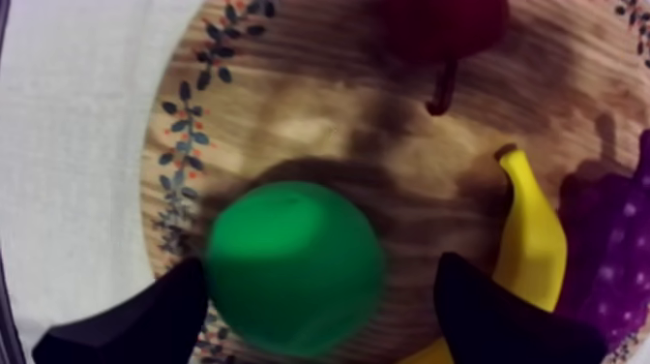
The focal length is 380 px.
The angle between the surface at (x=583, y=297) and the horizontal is 56°.
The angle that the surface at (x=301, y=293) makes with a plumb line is 83°.
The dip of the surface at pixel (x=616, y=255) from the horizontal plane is 32°.
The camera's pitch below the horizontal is 79°.
